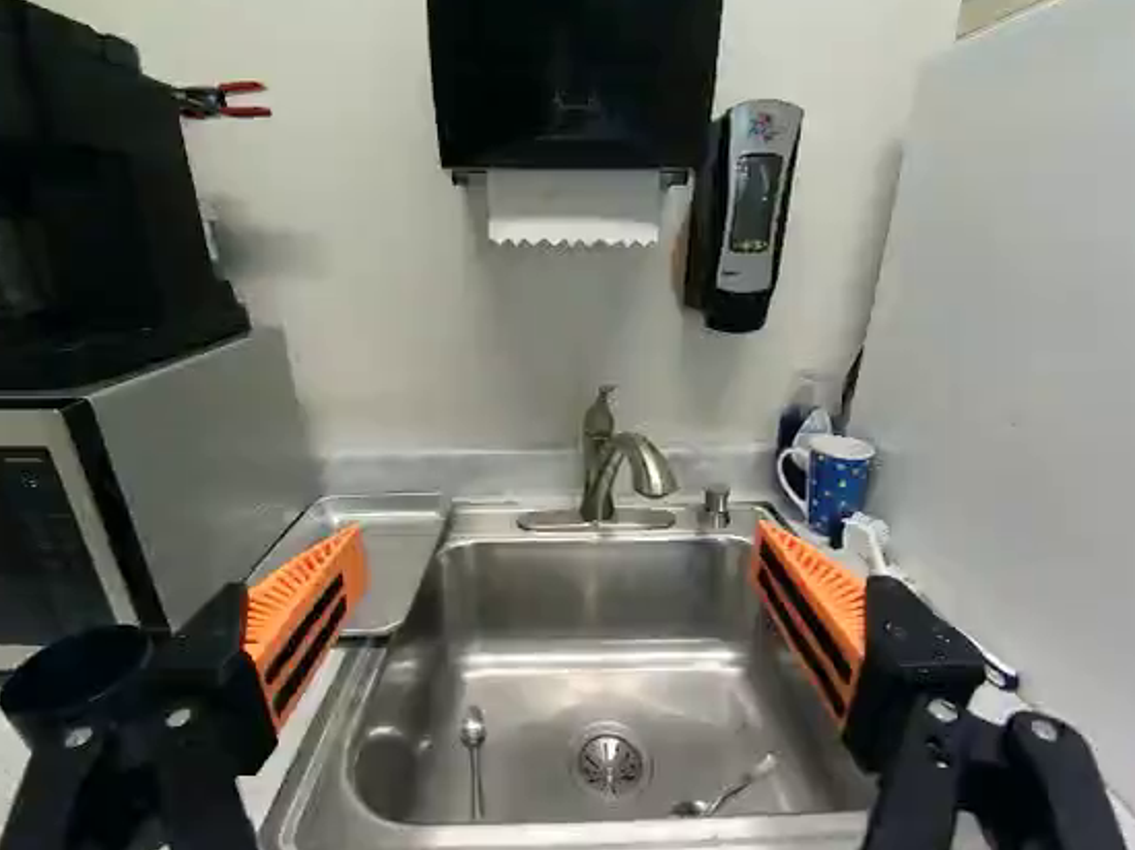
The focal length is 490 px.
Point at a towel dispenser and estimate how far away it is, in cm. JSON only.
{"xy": [576, 42], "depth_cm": 48.6}
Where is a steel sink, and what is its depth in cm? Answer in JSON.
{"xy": [587, 622], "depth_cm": 81.0}
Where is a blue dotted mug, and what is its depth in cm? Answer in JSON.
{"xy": [840, 479], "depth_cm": 72.9}
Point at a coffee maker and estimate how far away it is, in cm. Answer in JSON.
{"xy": [34, 178], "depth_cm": 47.0}
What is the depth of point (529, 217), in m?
0.58
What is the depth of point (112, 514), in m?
0.45
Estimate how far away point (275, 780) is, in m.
0.43
